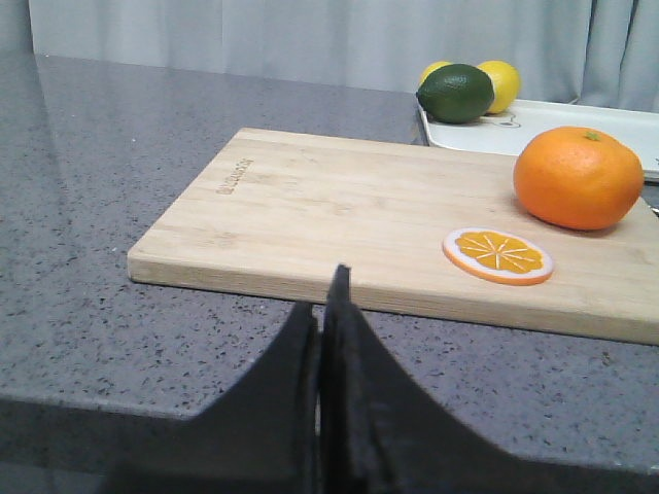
Question: distance the flat orange slice at pixel (498, 254) and the spot at pixel (377, 279)
Give it in centimetres. Return JSON.
Answer: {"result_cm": 7.4}

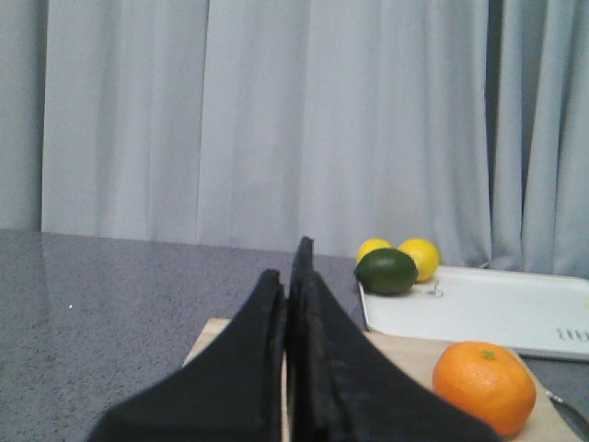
Question: distance the spot at pixel (282, 98) and the round orange at pixel (483, 385)
Give it in centimetres. Return JSON.
Answer: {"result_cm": 57.1}

